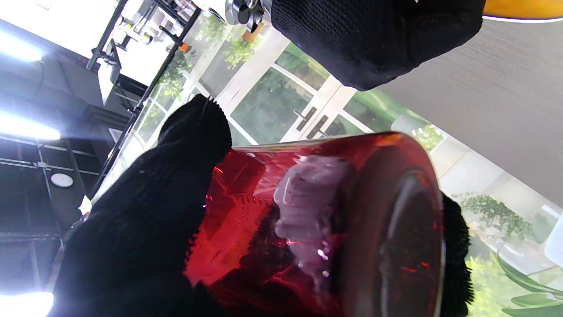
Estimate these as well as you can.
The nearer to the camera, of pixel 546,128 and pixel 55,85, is pixel 546,128.
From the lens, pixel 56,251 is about 216 cm away.
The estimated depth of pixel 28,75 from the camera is 337 cm.
